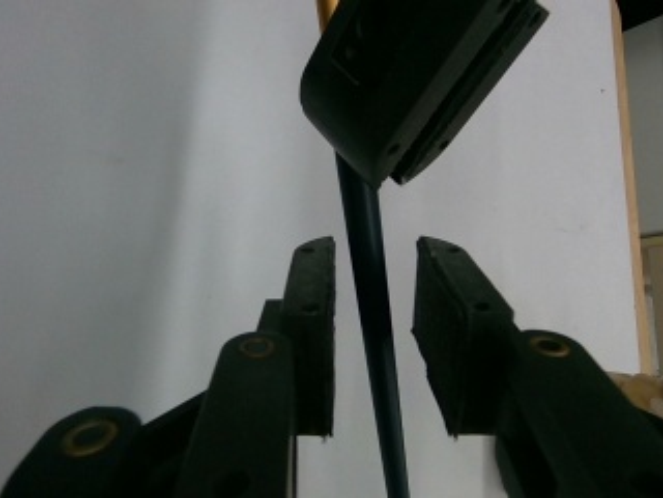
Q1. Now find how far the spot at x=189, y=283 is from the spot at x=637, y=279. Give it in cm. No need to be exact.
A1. Best guess: 49 cm.

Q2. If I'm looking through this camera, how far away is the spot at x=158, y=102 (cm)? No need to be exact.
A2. Maybe 15 cm.

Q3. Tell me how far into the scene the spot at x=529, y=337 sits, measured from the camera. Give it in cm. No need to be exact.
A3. Roughly 7 cm from the viewpoint.

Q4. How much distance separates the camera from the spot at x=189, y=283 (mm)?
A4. It's 153 mm away.

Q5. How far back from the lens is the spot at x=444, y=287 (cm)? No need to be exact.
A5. I'd estimate 8 cm.

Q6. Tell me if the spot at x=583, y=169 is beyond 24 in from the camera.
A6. no

